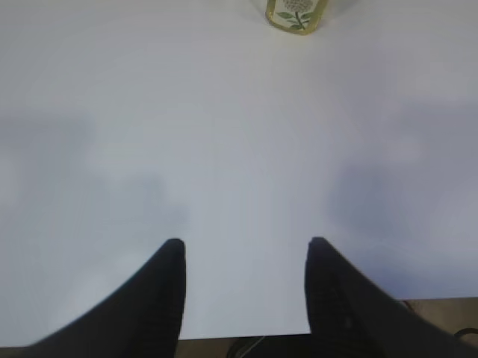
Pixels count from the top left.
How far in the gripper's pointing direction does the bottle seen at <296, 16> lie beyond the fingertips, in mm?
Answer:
312 mm
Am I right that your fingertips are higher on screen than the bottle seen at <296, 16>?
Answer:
no
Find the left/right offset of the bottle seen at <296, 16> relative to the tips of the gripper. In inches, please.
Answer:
right: 2.1 in
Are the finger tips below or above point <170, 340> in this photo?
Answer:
above
